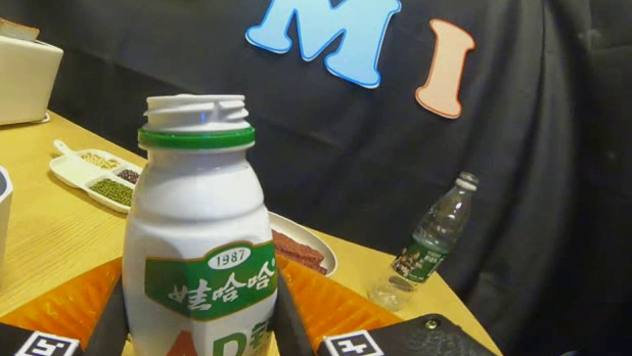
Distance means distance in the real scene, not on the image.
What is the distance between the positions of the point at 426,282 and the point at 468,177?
27.7 centimetres

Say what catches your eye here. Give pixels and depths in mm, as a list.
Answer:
- bottle [197,258]: 90 mm

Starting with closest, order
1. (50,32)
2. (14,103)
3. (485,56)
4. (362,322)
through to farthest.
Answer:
(362,322)
(14,103)
(50,32)
(485,56)

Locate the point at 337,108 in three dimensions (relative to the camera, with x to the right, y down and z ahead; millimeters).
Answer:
(54, -173, 741)

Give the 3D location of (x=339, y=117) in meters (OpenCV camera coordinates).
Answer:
(0.055, -0.153, 0.746)

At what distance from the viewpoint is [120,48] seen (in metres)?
0.593

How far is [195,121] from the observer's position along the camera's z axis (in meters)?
0.088

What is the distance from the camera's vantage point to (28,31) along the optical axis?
0.349 m

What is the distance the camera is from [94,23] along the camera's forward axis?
0.558 metres

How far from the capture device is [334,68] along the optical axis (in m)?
0.714

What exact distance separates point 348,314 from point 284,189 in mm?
667

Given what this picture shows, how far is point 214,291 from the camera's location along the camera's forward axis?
0.095 metres

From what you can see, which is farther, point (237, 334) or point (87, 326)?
point (237, 334)

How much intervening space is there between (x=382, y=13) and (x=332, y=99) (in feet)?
0.899

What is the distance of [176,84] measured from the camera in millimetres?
647

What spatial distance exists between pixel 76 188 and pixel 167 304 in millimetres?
334

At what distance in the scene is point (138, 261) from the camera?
93 mm

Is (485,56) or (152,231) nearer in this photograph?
(152,231)
